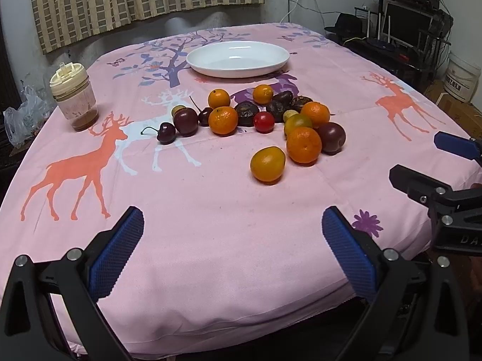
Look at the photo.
where is the empty white plate at (237,59) relative to the pink deer-print cloth at (200,216) in camera left/right, up/down, forward/back terms? [inches] right: 1.9, up: 12.1, forward: 13.2
In the wrist camera image, does the lidded plastic jar need to be moved right or left to be at the yellow-orange fruit at (267,163)? right
In the wrist camera image, does the lidded plastic jar need to be moved right or left to be at the red tomato at (263,121)? right
